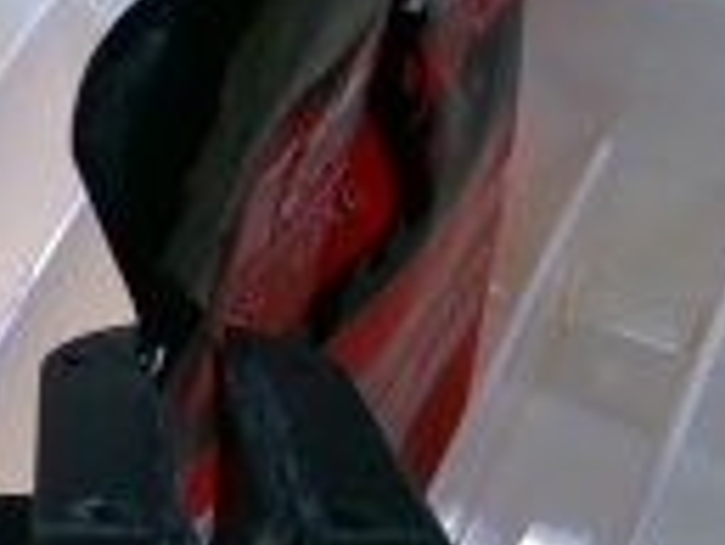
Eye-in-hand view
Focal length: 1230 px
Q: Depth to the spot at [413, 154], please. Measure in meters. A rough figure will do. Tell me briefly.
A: The depth of the spot at [413, 154] is 0.13 meters.
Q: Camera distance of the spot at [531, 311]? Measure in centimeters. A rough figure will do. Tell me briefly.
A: From the viewpoint of this photo, the spot at [531, 311] is 19 centimeters away.
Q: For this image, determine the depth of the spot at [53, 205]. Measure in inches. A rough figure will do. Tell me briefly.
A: The spot at [53, 205] lies at roughly 10 inches from the camera.
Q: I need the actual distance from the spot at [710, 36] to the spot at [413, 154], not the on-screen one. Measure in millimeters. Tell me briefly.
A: distance from the spot at [710, 36] to the spot at [413, 154] is roughly 75 millimeters
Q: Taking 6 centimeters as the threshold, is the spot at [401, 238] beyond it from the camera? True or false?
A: True.
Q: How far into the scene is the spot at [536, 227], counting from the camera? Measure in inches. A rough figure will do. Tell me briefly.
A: Measured from the camera, the spot at [536, 227] is 9 inches away.
